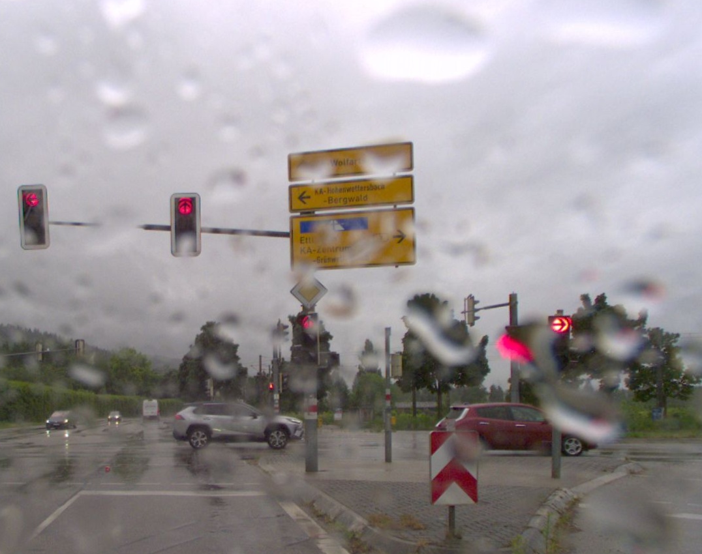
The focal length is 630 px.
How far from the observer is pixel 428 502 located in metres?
6.55

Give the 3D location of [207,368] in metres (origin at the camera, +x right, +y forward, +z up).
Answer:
(-13.30, 57.21, -7.99)

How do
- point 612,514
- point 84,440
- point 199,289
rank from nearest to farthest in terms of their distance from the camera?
point 612,514 → point 199,289 → point 84,440

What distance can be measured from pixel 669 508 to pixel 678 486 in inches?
124

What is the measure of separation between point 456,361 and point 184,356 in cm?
3281

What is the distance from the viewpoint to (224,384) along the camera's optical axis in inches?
2246

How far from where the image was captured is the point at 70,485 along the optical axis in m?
10.8

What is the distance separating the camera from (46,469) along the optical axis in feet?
44.8

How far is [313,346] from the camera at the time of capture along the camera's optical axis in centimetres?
5173

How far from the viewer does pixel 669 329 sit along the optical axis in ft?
205

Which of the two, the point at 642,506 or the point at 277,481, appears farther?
the point at 277,481

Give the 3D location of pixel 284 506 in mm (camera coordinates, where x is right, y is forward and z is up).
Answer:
(-971, 9025, -3286)

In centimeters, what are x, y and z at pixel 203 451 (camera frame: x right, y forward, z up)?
(-503, 2080, -581)

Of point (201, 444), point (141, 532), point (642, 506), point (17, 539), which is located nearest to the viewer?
point (17, 539)

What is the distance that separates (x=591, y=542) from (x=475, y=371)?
1588 inches

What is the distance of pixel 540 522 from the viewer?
8169 millimetres

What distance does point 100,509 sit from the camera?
823cm

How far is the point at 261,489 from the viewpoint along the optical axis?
10.6 m

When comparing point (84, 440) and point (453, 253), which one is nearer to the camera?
point (453, 253)

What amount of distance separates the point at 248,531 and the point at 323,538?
100 cm

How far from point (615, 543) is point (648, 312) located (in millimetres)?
42910

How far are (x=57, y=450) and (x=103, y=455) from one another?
10.2ft

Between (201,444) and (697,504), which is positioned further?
(201,444)
